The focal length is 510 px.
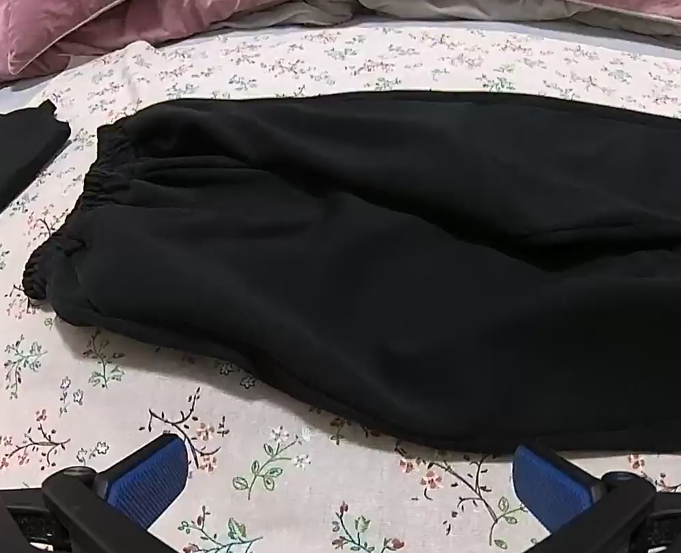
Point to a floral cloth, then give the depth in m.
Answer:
[24, 392], 0.292 m

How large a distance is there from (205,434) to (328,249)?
5.09 inches

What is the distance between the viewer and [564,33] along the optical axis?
2.140 feet

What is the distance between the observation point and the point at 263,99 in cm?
50.3

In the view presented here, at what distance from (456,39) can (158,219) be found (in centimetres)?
49.7

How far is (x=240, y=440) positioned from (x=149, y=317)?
0.285 ft

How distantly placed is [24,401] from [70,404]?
0.136ft

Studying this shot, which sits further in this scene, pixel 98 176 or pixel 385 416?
pixel 98 176

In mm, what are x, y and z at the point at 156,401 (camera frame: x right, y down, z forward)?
(-110, 73, 282)

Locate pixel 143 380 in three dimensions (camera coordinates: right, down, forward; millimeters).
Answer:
(-123, 62, 292)

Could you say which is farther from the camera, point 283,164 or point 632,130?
point 632,130

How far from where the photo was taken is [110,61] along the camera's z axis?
2.221 ft

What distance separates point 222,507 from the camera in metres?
0.24

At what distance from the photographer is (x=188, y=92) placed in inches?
22.07

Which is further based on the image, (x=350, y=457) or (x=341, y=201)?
(x=341, y=201)

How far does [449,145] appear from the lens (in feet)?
1.11

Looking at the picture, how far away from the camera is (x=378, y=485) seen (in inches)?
9.43

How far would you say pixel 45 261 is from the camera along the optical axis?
33.5 centimetres
